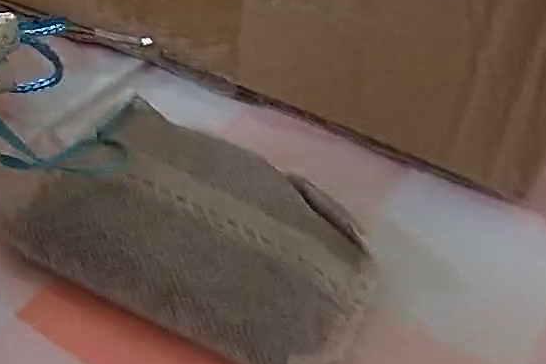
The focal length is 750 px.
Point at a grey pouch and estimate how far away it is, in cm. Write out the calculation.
Pixel: (231, 252)
Opposite edges: (67, 170), (360, 316)
Size in the image = sqrt((360 - 67)**2 + (316 - 170)**2) = 327 px
Actual size ~ 8.5 cm
Distance = focal length * actual size / size in the image = 750 * 8.5 / 327 = 19.5 cm
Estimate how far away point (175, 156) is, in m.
0.197
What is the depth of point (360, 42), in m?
0.204
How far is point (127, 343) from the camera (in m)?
0.172
